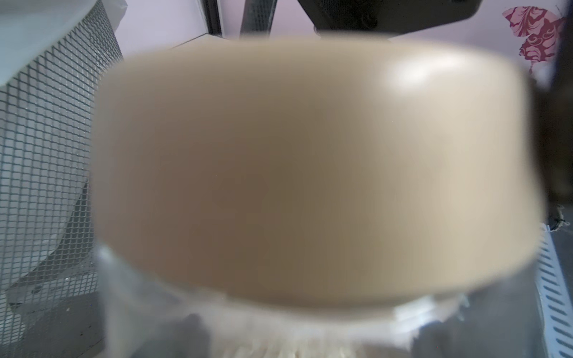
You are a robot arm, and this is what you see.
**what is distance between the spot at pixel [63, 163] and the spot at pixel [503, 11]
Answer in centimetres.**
~75.4 cm

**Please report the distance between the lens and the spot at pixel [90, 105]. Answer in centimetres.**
15.6 cm from the camera.

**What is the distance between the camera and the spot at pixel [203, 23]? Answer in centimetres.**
The spot at pixel [203, 23] sits about 77.6 cm away.

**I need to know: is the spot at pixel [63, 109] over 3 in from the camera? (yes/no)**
Yes

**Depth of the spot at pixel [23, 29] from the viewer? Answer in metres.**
0.108 m, roughly.

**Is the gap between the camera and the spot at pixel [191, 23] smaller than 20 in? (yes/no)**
No

